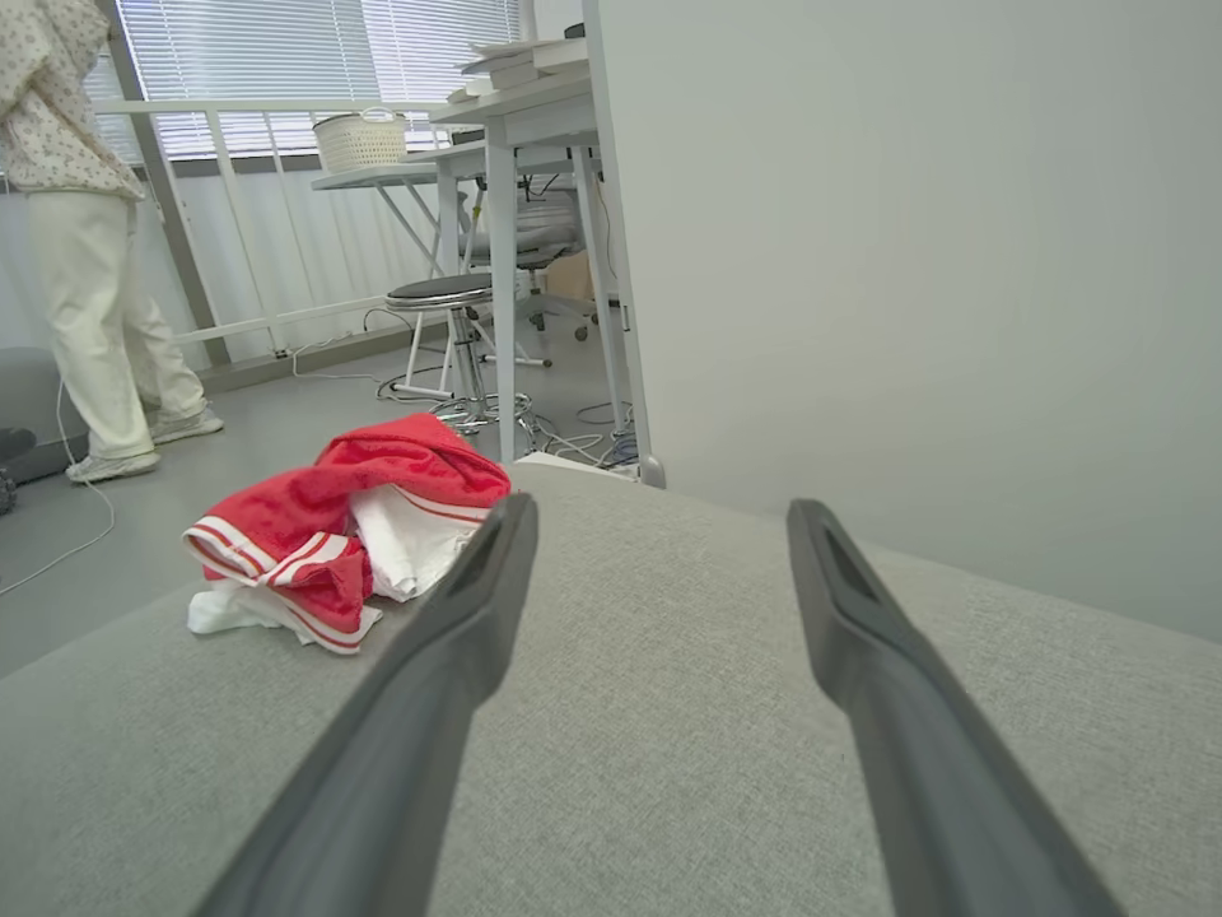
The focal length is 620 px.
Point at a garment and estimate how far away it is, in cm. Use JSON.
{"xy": [49, 144], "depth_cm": 160.6}
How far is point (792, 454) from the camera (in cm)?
69.7
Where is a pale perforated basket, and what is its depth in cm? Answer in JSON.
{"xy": [365, 135], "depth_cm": 189.3}
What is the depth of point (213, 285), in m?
2.639
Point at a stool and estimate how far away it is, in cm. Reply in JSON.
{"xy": [444, 294], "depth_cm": 137.4}
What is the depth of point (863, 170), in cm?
52.8
